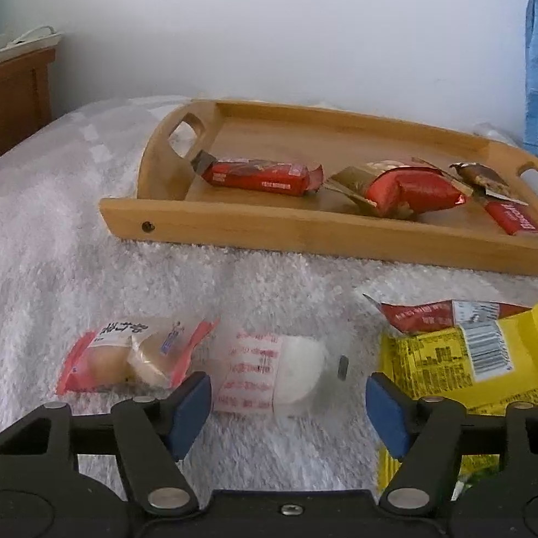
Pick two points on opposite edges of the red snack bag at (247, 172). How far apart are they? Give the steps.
Real size ≈ 9.2 cm
Edges: (193, 166), (323, 182)
Size in the image = √((323 - 193)² + (182 - 166)²) = 131 px
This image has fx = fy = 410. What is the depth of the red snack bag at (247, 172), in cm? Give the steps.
Depth = focal length · real size / size in the image = 410 · 9.2 / 131 = 28.8 cm
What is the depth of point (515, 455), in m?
0.067
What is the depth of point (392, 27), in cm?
56.7
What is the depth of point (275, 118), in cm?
42.7
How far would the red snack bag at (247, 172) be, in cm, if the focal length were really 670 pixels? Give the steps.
Depth = focal length · real size / size in the image = 670 · 9.2 / 131 = 47.1 cm
